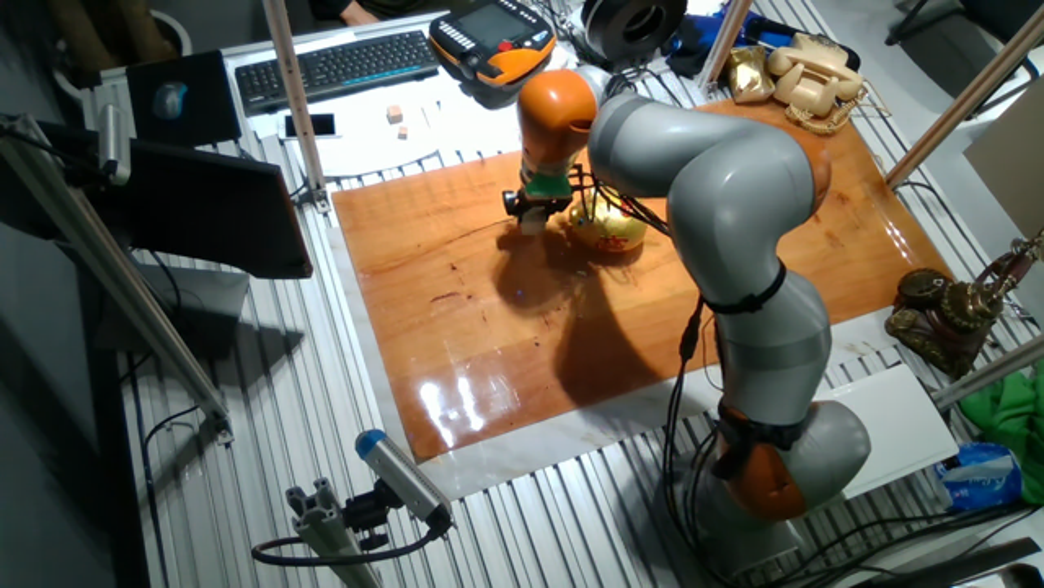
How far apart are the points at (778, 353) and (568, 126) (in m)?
0.461
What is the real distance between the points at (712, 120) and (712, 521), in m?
0.622
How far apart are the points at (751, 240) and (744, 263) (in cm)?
2.8
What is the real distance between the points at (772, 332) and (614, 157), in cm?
30.9
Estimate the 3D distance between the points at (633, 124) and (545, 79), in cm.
20.2
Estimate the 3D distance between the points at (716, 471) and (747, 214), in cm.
36.4
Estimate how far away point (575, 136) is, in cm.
114.6
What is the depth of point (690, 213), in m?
0.842
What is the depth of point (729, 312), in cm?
90.9
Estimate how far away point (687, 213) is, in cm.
84.5
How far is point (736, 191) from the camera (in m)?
0.824
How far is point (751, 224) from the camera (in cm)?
83.2
